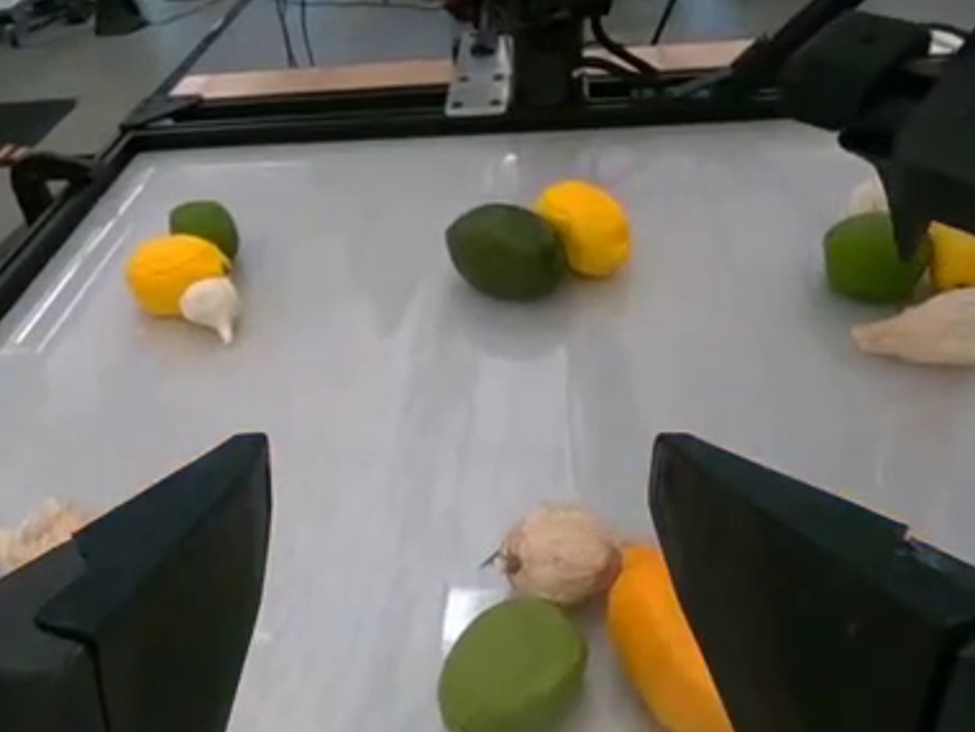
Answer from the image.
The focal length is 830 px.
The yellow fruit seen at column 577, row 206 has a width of 0.039 m.
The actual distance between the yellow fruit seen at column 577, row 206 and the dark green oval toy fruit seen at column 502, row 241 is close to 0.054 m.
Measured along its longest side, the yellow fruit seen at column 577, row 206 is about 0.062 m.
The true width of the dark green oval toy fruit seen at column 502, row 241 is 0.066 m.
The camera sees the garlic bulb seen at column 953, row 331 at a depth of 0.397 m.
